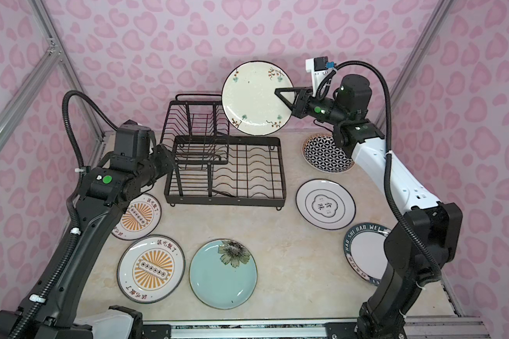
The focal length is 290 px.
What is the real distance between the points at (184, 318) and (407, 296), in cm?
54.4
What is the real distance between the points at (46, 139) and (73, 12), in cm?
40.3
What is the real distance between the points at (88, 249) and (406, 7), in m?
1.062
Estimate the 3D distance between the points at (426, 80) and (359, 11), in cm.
33.4
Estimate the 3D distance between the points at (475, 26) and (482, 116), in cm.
24.7
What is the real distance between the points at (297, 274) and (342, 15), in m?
0.805
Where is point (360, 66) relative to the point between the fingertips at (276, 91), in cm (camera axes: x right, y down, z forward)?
18.6, -4.1, -8.2
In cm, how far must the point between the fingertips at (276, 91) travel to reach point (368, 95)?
23.5
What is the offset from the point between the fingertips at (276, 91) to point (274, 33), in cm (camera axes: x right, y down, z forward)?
2.6, -22.8, 17.8
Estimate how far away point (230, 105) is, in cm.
80.8
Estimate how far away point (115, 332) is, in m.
0.585
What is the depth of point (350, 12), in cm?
89.9
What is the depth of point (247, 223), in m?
0.965
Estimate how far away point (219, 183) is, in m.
1.055
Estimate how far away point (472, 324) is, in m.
0.784
